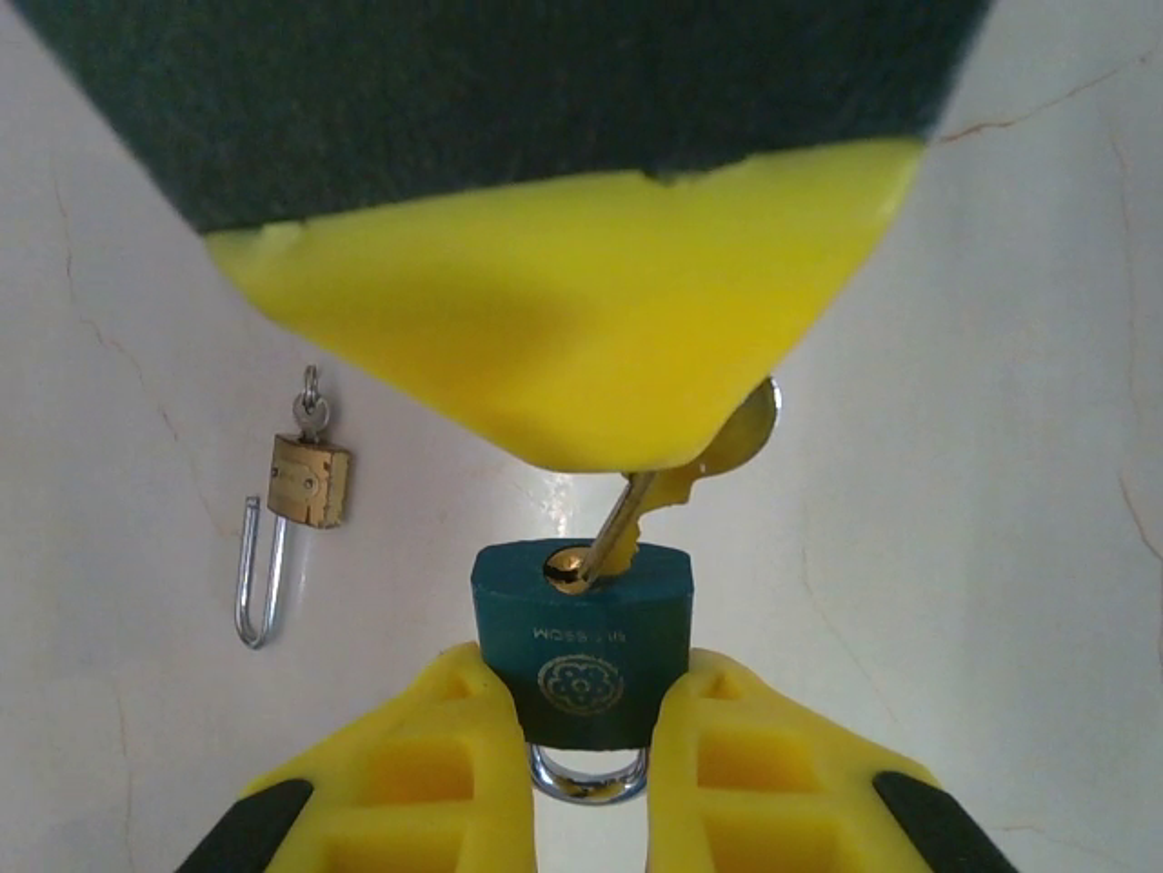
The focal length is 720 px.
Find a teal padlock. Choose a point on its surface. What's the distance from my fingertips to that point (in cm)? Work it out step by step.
Where the fingertips would meet: pixel (594, 701), depth ~ 9.4 cm
Teal padlock: pixel (587, 662), depth ~ 7.8 cm
Ahead = object depth - fingertip depth = 7.8 - 9.4 = -1.6 cm
Right of the fingertips ~ -0.1 cm
Down from the fingertips ~ -1.0 cm
Straight-line distance = sqrt(ahead**2 + right**2 + down**2) = sqrt((-1.6)**2 + (-0.1)**2 + (-1.0)**2) = 1.9 cm
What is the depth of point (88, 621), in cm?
31.1
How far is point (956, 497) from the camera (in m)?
0.15
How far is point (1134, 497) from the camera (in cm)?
13.8
